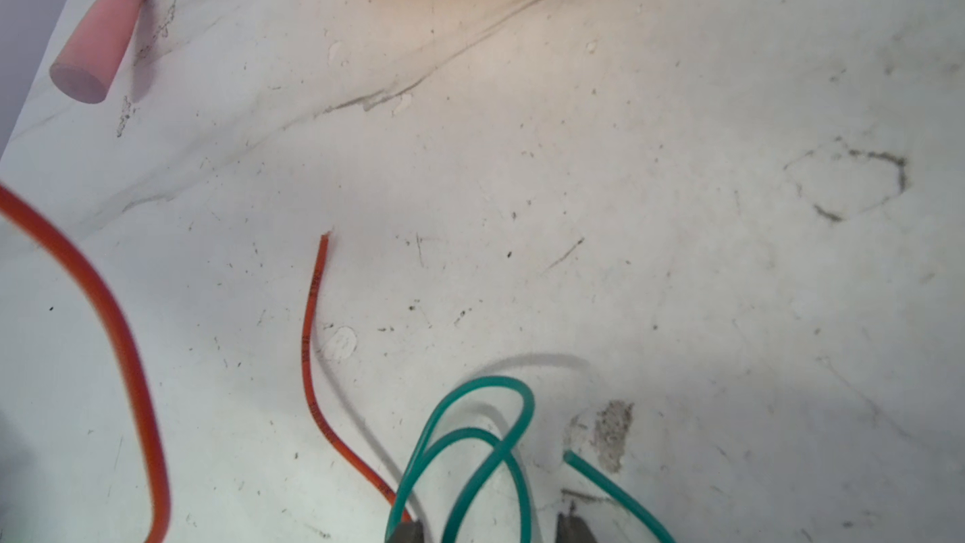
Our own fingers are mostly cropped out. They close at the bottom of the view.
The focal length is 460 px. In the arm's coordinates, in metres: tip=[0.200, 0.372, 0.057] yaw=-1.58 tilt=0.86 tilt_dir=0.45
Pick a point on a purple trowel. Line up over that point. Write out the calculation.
Purple trowel: pixel (85, 65)
Spot straight below the gripper: (544, 509)
Error right in the image: about -0.248 m
Error up in the image: about 0.204 m
Image right, in the arm's axes = (cos(yaw), sin(yaw)) = (cos(-1.58), sin(-1.58)) = (-0.009, -1.000)
Image up, in the arm's axes = (-sin(yaw), cos(yaw)) = (1.000, -0.009)
Move = error right * image right + error up * image up = -0.248 * (-0.009, -1.000) + 0.204 * (1.000, -0.009) = (0.206, 0.246) m
Goal = tip + move = (0.200, 0.372) + (0.206, 0.246) = (0.406, 0.618) m
Length of the move = sqrt(0.206^2 + 0.246^2) = 0.321 m
Lined up to begin with (within 0.02 m)? 0.321 >= 0.02, so no
